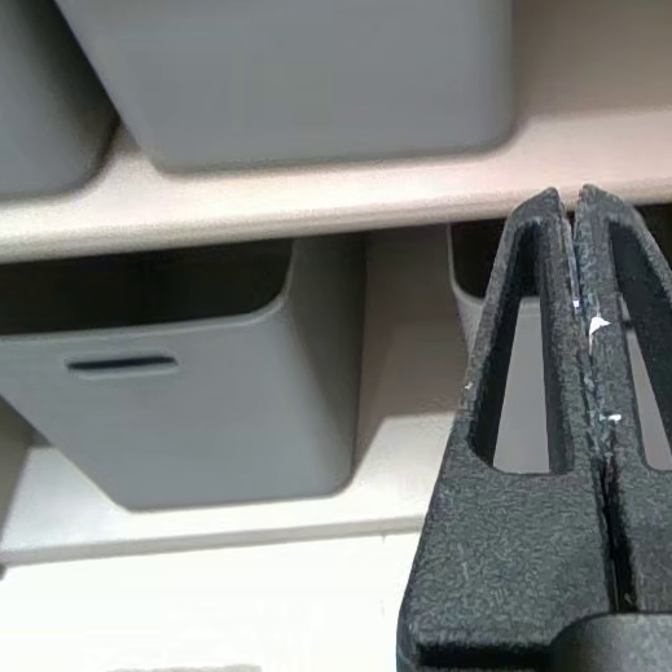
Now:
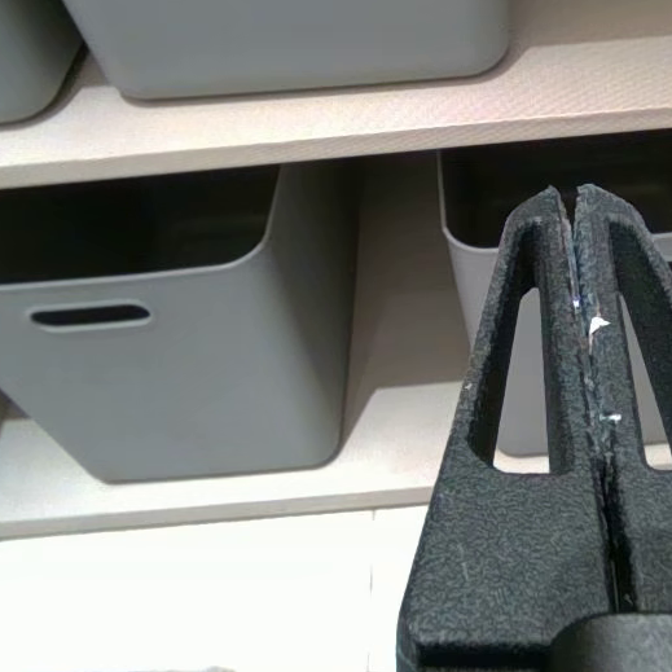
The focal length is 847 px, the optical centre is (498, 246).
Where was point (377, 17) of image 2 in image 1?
[391, 101]
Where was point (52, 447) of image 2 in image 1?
[80, 479]
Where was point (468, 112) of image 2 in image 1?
[474, 184]
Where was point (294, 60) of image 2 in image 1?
[314, 137]
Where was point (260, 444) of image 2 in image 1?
[277, 475]
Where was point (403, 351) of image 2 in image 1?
[411, 381]
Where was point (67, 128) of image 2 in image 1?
[104, 198]
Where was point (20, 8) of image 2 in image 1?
[62, 92]
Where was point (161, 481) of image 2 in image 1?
[181, 508]
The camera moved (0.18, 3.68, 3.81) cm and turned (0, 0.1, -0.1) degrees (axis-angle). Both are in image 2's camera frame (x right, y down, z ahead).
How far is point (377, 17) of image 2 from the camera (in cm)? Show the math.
In image 1: (391, 101)
Lens distortion: small
With the camera's turn undone = (391, 101) rotated by (0, -0.1, 0.1) degrees = (390, 101)
Shift in y = 101 - 17 = 84 px
Pixels from centre = 101 - 246 = -145 px
Depth = (focal length * move down - pixels from centre * move ahead) / shift = (847 * 3.68 - (-145) * 3.81) / 84 = (3116.96 - (-552.45)) / 84 = 3669.41 / 84 = 43.7 cm
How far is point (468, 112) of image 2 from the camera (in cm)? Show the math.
In image 1: (474, 184)
Lens distortion: small
With the camera's turn undone = (474, 184) rotated by (0, -0.1, 0.1) degrees = (473, 184)
Shift in y = 184 - 112 = 72 px
Pixels from centre = 184 - 246 = -62 px
Depth = (focal length * move down - pixels from centre * move ahead) / shift = (847 * 3.68 - (-62) * 3.81) / 72 = (3116.96 - (-236.22)) / 72 = 3353.18 / 72 = 46.6 cm
